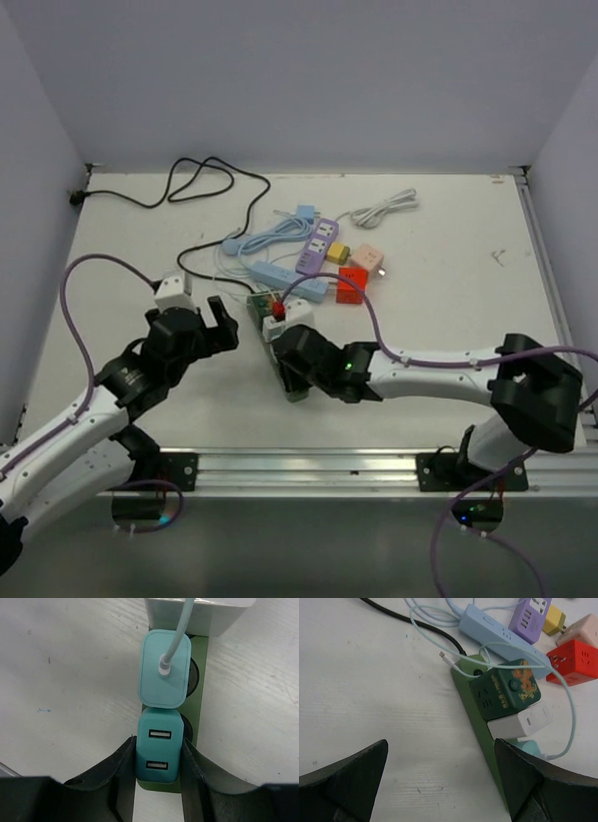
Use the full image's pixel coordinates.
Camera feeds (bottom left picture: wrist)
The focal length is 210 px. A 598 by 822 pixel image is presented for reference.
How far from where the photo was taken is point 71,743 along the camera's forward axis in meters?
0.225

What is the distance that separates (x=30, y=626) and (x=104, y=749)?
144 millimetres

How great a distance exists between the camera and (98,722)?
0.216 m

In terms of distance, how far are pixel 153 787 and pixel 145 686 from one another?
8.2 cm

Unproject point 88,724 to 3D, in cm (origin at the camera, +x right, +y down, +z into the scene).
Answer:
(-6.1, 1.5, 21.9)

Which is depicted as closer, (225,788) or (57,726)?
(225,788)

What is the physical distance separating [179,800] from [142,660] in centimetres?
15.0

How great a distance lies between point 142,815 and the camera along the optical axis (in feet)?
0.712

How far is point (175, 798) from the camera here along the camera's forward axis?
0.681 feet

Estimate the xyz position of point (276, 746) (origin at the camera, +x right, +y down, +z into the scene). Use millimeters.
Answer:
(113, 32, 183)

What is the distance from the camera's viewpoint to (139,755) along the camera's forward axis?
0.402 feet

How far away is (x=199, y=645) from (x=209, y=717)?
0.069m

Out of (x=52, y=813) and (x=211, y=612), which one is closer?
(x=52, y=813)

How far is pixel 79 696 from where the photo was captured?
217mm

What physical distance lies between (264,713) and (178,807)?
0.399 feet

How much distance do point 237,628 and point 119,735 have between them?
14.4cm

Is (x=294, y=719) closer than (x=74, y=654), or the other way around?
(x=294, y=719)

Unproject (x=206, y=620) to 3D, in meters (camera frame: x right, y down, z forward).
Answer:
(0.033, -0.051, 0.123)

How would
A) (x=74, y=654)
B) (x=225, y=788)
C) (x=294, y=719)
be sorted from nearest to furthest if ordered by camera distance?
(x=225, y=788), (x=294, y=719), (x=74, y=654)

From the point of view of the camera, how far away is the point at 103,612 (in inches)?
7.99

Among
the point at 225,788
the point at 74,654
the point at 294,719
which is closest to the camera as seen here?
the point at 225,788

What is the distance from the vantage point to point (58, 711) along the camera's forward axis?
22.4 cm

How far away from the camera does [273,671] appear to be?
0.177 m
